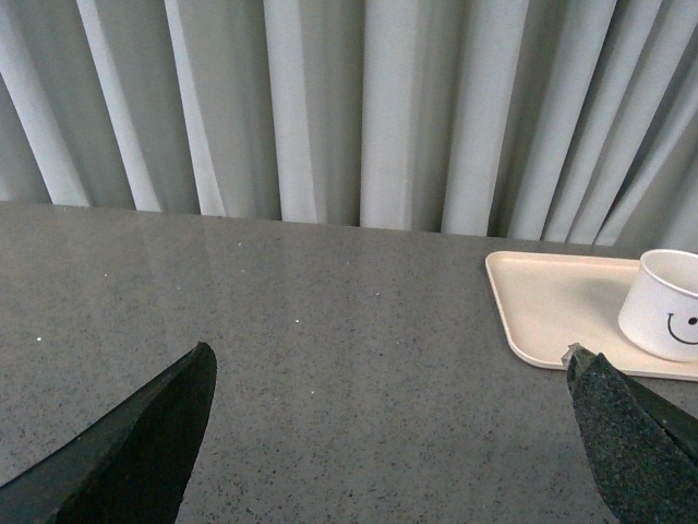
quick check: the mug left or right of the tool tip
right
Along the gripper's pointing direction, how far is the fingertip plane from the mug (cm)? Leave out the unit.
25.5
